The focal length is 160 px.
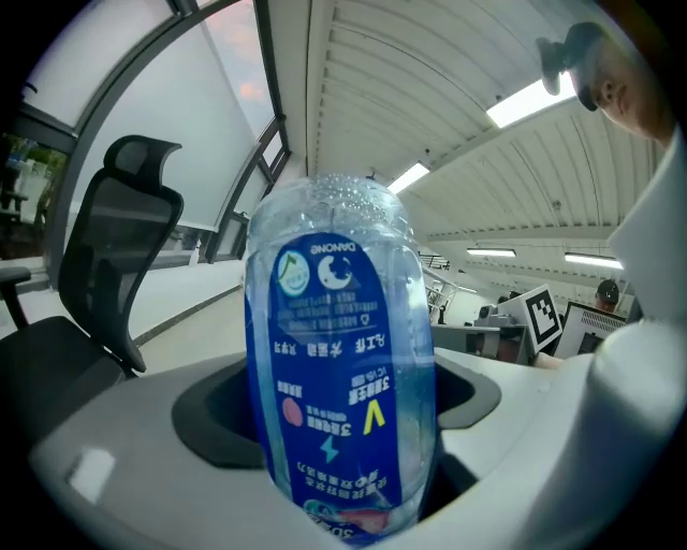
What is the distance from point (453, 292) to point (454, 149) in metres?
4.71

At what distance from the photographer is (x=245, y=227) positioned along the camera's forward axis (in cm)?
255.4

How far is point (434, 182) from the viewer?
2.35m

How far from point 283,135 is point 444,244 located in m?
4.90

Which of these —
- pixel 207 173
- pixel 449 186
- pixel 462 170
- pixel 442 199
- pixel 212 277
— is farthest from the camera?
pixel 442 199

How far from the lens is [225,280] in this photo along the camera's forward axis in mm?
1839

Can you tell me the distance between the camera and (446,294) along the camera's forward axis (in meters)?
4.75

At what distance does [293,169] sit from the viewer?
2.70m

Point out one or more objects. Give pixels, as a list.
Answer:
- bottle (337, 365)

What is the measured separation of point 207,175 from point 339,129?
2.02 metres

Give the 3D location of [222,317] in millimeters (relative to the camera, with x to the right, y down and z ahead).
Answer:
(-1297, 494, 1492)

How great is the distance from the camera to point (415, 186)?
271.5 centimetres

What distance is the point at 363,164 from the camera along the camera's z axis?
278.9cm

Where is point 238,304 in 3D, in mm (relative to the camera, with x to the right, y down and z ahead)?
(-1392, 439, 1944)

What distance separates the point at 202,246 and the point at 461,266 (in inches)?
262.49

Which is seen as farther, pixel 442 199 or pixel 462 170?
pixel 442 199

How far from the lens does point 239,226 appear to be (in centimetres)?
245.1

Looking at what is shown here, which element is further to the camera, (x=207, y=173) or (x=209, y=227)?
(x=209, y=227)
